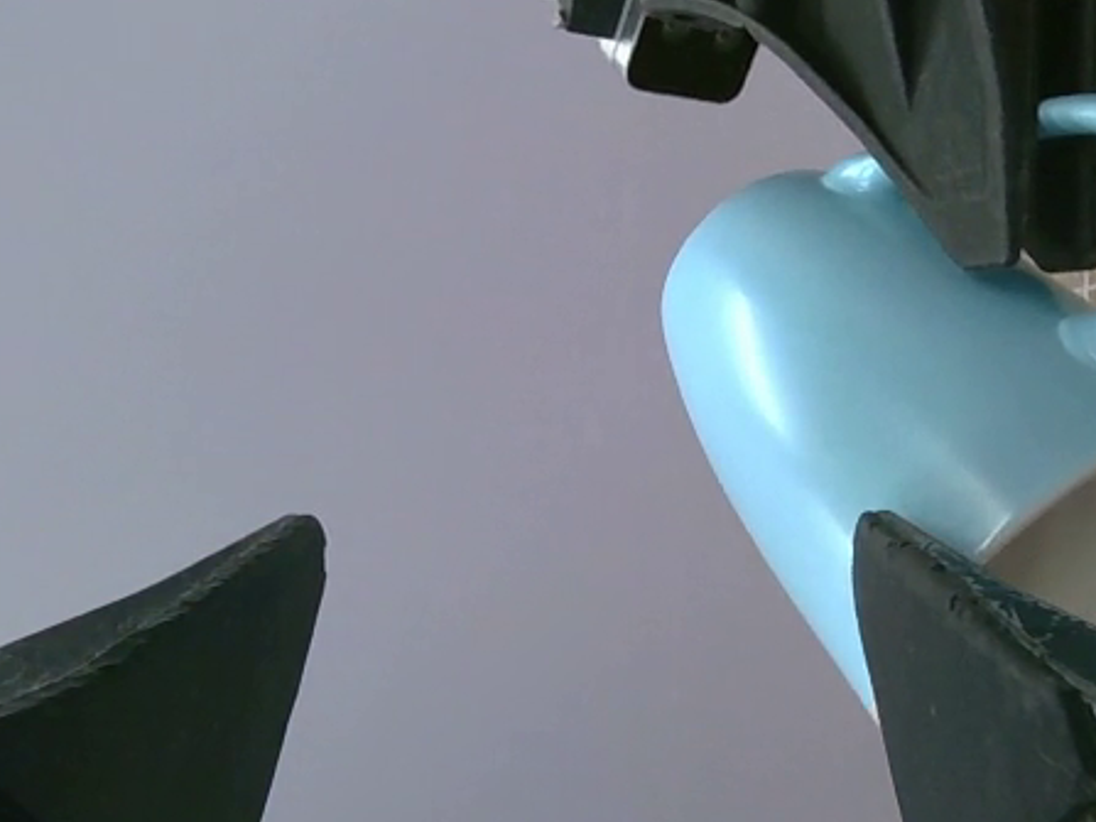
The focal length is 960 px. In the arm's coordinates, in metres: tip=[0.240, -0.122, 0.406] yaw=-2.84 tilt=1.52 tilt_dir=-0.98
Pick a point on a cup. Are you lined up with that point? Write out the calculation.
Cup: at (923, 401)
Where the gripper would land if it went straight down: (834, 557)
Gap right in the picture ~ 0.016 m
Gap up in the picture ~ 0.021 m
Picture right, in the arm's axes = (cos(yaw), sin(yaw)) = (cos(-2.84), sin(-2.84)) = (-0.955, -0.297)
Picture up, in the arm's axes = (-sin(yaw), cos(yaw)) = (0.297, -0.955)
Move = gap right * picture right + gap up * picture up = 0.016 * (-0.955, -0.297) + 0.021 * (0.297, -0.955) = (-0.009, -0.025) m
Goal = tip + move = (0.240, -0.122) + (-0.009, -0.025) = (0.231, -0.147) m
Length of the move = sqrt((-0.009)**2 + (-0.025)**2) = 0.027 m
Lined up (within 0.02 m)? 0.027 >= 0.02, so no
